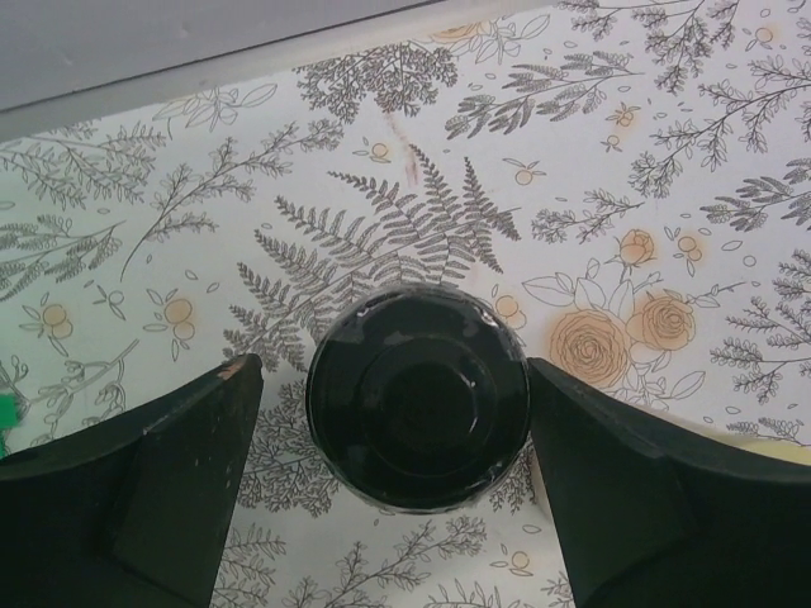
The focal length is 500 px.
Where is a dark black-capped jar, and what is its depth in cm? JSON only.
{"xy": [418, 389], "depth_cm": 10.6}
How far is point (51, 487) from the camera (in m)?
0.062
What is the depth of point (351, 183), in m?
0.246
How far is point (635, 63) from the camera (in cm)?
26.1
